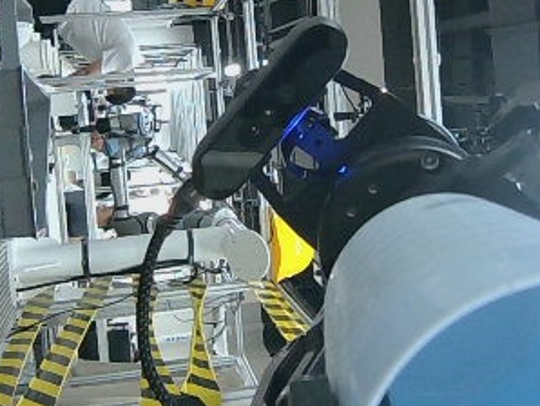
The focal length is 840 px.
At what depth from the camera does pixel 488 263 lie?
14.2 cm

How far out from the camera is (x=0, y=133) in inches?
77.04

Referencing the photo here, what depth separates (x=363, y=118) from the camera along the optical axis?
0.349 metres

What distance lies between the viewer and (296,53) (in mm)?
316

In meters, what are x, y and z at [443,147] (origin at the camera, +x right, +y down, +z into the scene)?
(0.062, -0.020, 0.302)

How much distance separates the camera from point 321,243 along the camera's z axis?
1.003 feet

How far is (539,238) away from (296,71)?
18.2 cm

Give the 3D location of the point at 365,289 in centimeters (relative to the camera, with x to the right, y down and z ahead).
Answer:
(1.9, 1.7, 16.9)

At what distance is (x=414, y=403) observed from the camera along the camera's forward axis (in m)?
0.213

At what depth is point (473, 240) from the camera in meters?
0.156

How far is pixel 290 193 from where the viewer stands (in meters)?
0.345

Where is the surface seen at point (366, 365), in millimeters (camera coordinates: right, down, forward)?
(16, 26, 141)

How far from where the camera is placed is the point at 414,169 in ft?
0.977
